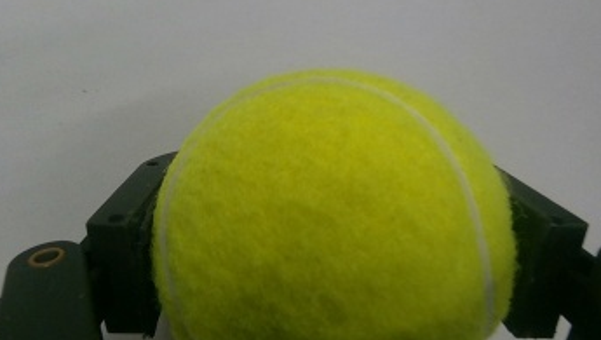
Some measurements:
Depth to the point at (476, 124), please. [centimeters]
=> 15.5cm or so.
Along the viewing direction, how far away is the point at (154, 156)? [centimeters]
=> About 11.7cm.
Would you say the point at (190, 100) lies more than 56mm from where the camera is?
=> yes
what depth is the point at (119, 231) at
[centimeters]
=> Approximately 6.7cm.
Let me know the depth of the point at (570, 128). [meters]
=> Depth: 0.167m.
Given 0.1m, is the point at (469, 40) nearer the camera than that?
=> no
